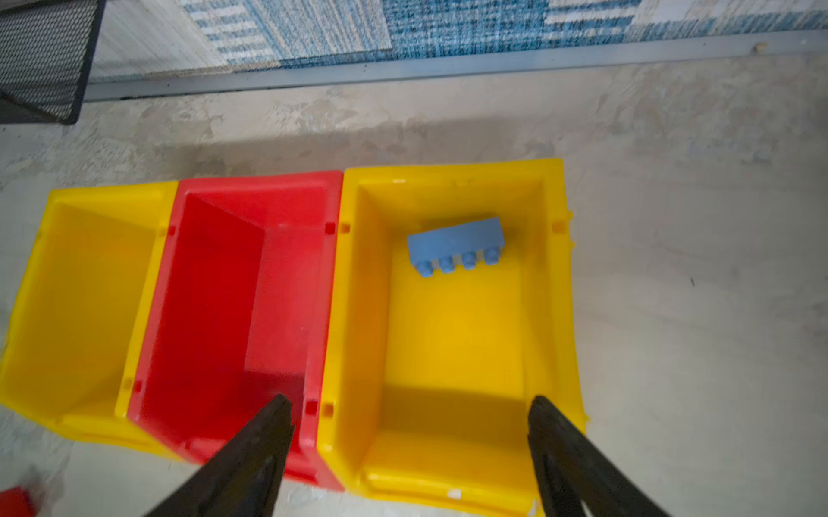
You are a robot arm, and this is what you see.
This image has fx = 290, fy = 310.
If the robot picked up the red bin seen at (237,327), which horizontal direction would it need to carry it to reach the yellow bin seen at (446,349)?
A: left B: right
B
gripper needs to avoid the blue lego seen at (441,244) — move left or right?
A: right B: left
B
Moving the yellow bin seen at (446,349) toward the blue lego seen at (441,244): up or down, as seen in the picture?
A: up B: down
A
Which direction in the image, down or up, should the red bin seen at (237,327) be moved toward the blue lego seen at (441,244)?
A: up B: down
A
